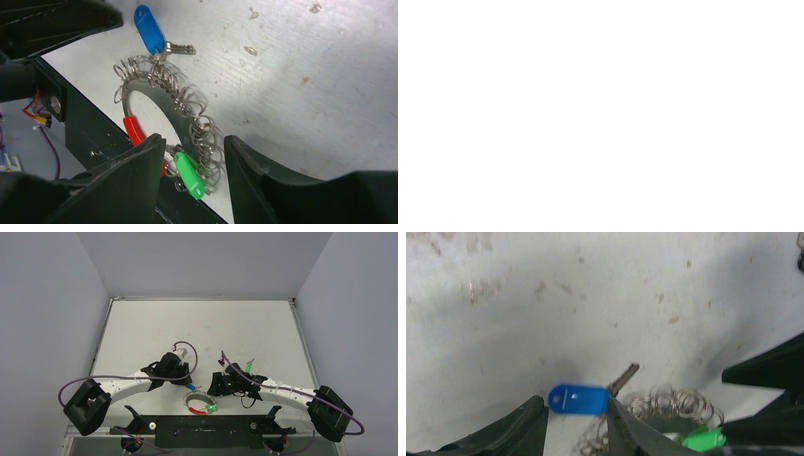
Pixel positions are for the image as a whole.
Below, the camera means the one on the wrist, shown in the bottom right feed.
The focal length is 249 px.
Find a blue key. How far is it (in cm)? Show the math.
Position in the image: (580, 399)
Opposite edges: (578, 414), (579, 384)
Size in pixels = sqrt((579 - 578)^2 + (414 - 384)^2) = 30 px
Actual size ≈ 2.1 cm
Distance from the camera = focal length * actual size / size in pixels = 249 * 2.1 / 30 = 17.4 cm
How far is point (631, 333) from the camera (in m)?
0.19
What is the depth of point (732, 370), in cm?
20.3
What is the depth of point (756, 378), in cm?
20.0
